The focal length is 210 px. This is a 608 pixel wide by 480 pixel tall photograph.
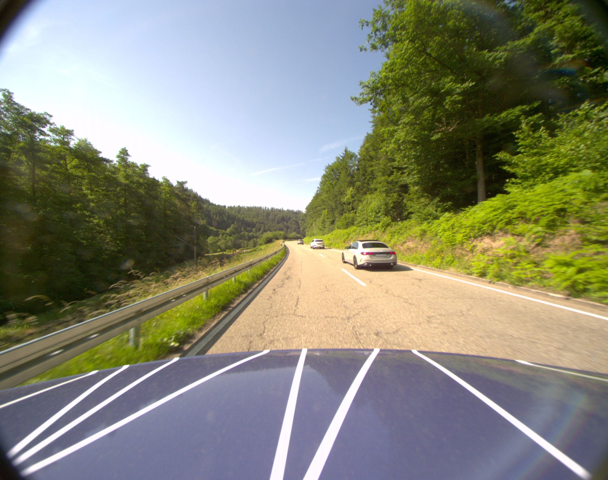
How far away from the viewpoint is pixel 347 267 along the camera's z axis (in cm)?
1257

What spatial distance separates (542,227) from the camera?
21.6ft

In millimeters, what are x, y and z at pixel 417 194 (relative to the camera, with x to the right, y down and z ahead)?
(10622, -4521, 20113)

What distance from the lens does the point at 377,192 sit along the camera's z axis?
33745mm

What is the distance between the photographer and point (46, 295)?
24441 millimetres

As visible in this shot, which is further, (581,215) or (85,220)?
(85,220)

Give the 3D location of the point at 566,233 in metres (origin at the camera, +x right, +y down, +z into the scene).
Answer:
(7.60, -0.25, 6.22)

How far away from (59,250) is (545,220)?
41.1 meters

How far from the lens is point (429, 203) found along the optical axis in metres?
18.8

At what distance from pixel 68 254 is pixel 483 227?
3978 centimetres

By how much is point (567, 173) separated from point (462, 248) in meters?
4.31

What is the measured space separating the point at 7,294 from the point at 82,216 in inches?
464

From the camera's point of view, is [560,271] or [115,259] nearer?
[560,271]

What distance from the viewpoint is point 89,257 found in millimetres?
30408

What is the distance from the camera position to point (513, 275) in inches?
257

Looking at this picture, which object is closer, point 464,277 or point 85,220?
point 464,277

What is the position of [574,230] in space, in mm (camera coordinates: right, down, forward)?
(7511, -321, 5946)

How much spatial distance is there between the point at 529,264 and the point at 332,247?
30766mm

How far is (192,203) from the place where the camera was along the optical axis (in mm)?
79703

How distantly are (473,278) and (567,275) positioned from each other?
9.25 ft

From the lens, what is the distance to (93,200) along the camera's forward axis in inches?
1294

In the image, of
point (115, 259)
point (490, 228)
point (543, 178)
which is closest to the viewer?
point (490, 228)

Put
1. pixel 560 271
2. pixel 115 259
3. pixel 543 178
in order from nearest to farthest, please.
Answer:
pixel 560 271 < pixel 543 178 < pixel 115 259
